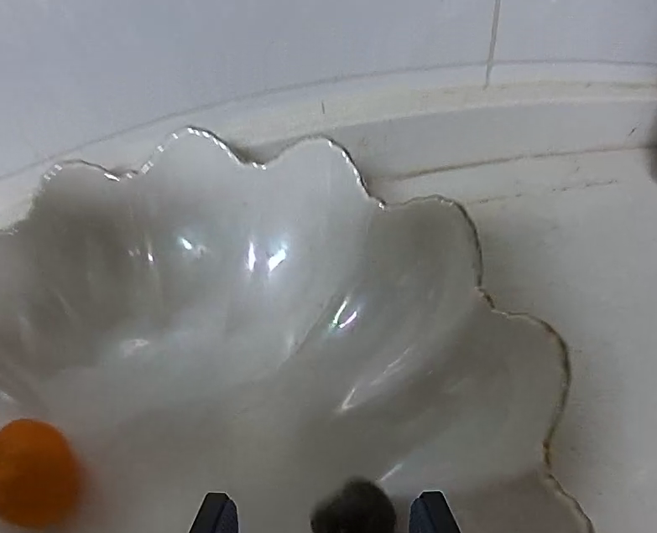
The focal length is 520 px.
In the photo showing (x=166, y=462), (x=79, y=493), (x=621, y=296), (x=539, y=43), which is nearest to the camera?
(x=79, y=493)

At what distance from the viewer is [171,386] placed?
0.215 meters

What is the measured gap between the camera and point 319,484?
0.183m

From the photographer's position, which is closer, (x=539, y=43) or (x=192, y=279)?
(x=192, y=279)

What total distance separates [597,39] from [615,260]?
13.6 cm

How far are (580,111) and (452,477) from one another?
9.66 inches

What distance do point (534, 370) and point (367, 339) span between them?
0.072 meters

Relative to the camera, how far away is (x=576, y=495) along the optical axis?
180 millimetres

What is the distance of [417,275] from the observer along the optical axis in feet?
0.620

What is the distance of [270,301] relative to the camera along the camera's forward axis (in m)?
0.224

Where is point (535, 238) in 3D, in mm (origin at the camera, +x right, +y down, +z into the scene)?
(113, -19, 268)

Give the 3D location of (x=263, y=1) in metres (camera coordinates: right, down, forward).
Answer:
(-0.029, -0.125, 0.216)

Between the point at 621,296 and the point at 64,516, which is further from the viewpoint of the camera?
the point at 621,296

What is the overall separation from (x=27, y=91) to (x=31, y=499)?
0.185 meters

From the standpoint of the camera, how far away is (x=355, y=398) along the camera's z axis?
0.652ft

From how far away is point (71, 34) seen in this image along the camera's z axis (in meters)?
0.199

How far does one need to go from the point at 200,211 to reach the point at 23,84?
11.3 cm

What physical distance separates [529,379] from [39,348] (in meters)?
0.215

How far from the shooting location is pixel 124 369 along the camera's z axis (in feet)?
0.729

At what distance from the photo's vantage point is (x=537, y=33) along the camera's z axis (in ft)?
0.841

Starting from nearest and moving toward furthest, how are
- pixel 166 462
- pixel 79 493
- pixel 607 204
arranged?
pixel 79 493
pixel 166 462
pixel 607 204

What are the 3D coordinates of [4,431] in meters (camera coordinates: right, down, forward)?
(-0.130, 0.060, 0.169)
